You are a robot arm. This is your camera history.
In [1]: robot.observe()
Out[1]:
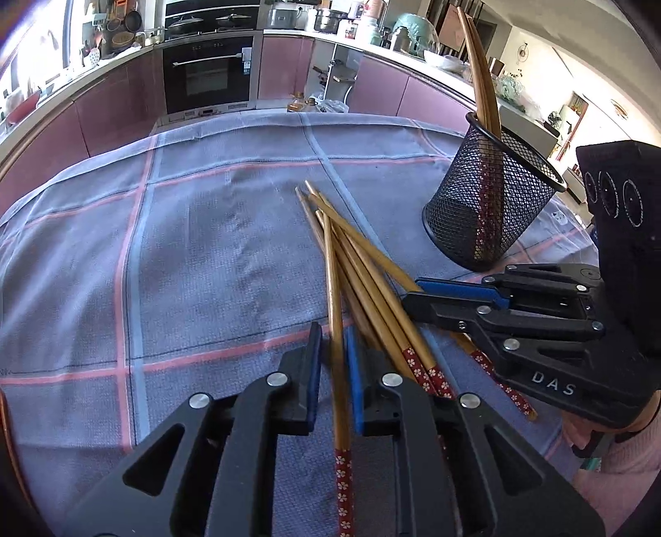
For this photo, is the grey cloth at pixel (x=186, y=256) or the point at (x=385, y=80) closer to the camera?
Out of the grey cloth at pixel (x=186, y=256) and the point at (x=385, y=80), closest to the camera is the grey cloth at pixel (x=186, y=256).
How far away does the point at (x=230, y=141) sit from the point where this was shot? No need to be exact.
The distance from the camera to the point at (x=230, y=141) is 8 inches.
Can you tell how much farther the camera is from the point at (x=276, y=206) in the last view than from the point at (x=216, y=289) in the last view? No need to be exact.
Subtracting the depth of the point at (x=216, y=289) in the last view from that of the point at (x=276, y=206) in the last view gives 2 inches.
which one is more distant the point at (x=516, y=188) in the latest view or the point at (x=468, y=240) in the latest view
As for the point at (x=516, y=188) in the latest view and the point at (x=468, y=240) in the latest view, the farther away is the point at (x=468, y=240) in the latest view.
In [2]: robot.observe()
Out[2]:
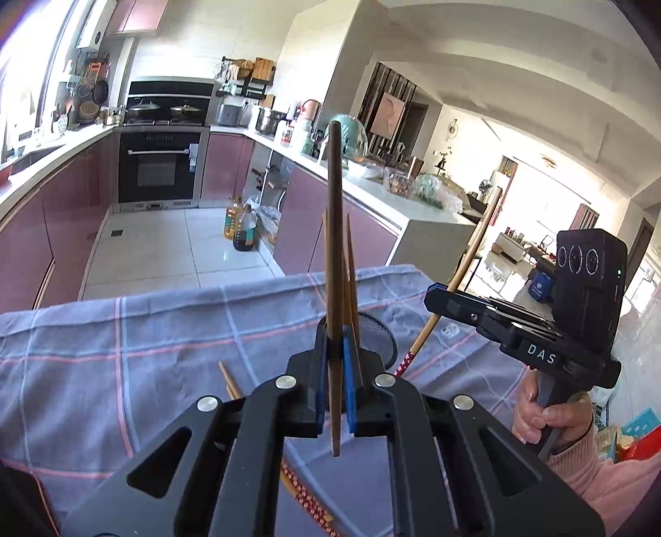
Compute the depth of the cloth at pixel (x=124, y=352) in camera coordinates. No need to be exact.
From the viewpoint of this photo, the cloth at pixel (x=124, y=352) is 8 inches away.
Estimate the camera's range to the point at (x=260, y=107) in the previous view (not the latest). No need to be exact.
From the lens, the point at (x=260, y=107) in the previous view (not the latest) is about 74 inches away.
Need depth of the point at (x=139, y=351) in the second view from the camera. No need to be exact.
Seen from the camera, the point at (x=139, y=351) in the second view lies at a depth of 9 inches.
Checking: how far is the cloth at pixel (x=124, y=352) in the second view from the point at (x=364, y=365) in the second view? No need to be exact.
A straight line from the cloth at pixel (x=124, y=352) in the second view to the point at (x=364, y=365) in the second view would be 12 inches long.
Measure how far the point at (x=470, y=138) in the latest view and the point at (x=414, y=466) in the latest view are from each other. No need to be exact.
The point at (x=414, y=466) in the latest view lies at a distance from the point at (x=470, y=138) in the latest view of about 228 inches.
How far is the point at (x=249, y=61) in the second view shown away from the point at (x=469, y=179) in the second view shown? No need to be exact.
The vector from the point at (x=249, y=61) in the second view shown to the point at (x=469, y=179) in the second view shown has a length of 195 inches.
